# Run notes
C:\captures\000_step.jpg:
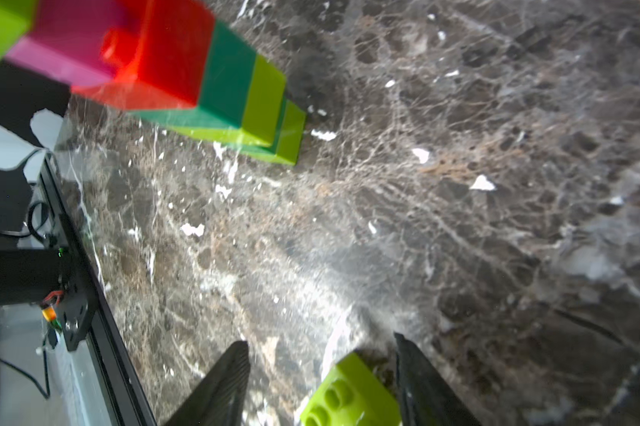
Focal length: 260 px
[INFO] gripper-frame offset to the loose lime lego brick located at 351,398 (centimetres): right by 1.2, down by 2.6, back by 0.2
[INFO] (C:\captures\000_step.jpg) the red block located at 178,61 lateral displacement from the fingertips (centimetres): left by 4.6
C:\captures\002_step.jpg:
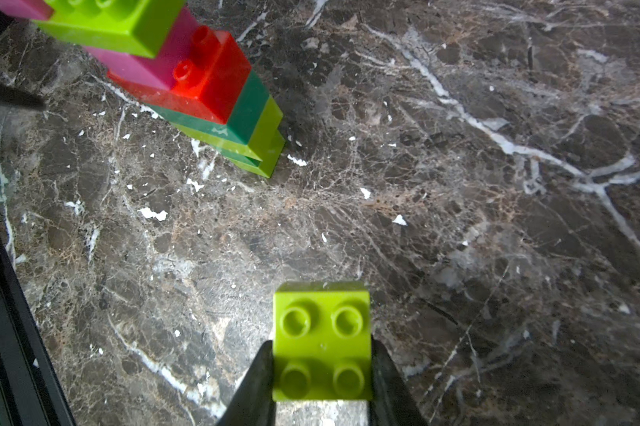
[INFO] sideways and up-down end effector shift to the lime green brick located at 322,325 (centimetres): right by 0.0, up by 2.0
